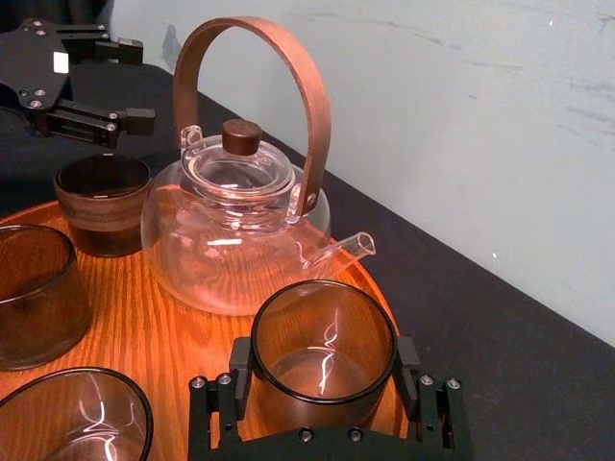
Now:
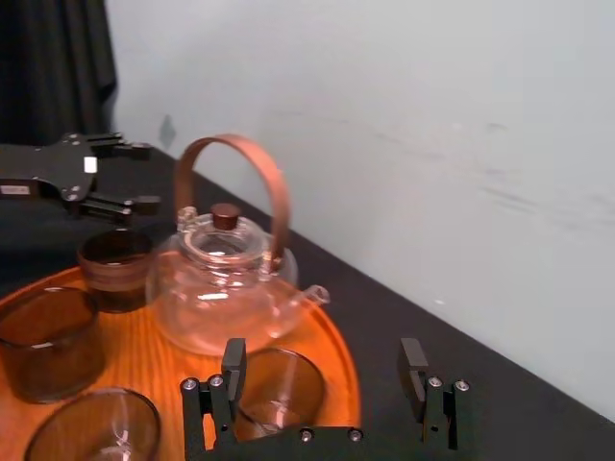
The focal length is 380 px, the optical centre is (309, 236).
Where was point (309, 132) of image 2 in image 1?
[344, 40]
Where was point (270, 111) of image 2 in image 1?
[295, 15]
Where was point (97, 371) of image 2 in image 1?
[80, 330]
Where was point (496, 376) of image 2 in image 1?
[567, 349]
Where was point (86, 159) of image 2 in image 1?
[56, 55]
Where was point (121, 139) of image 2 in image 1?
[105, 33]
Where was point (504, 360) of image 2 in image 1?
[575, 329]
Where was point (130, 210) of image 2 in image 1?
[116, 126]
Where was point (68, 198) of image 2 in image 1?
[30, 105]
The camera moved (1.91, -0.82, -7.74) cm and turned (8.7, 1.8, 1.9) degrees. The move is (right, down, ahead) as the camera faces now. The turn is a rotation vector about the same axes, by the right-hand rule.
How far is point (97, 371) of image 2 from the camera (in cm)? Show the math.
Match in image 1: (80, 330)
Lens distortion: small
Without the rotation = (80, 330) rotated by (-8.7, -1.8, -1.9) degrees = (55, 405)
Shift in x = 55 - 97 = -42 px
Pixels from centre = 55 - 309 = -254 px
Depth = (focal length × move right - pixels from centre × move ahead) / shift = (380 × 1.91 - (-254) × (-7.74)) / (-42) = (725.8 - 1965.96) / (-42) = -1240.16 / (-42) = 29.5 cm
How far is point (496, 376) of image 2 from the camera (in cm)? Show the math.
Match in image 1: (567, 349)
Lens distortion: small
Without the rotation = (567, 349) rotated by (-8.7, -1.8, -1.9) degrees = (569, 403)
Shift in x = 569 - 496 = 73 px
Pixels from centre = 569 - 309 = 260 px
Depth = (focal length × move right - pixels from centre × move ahead) / shift = (380 × 1.91 - 260 × (-7.74)) / 73 = (725.8 - (-2012.4)) / 73 = 2738.2 / 73 = 37.5 cm
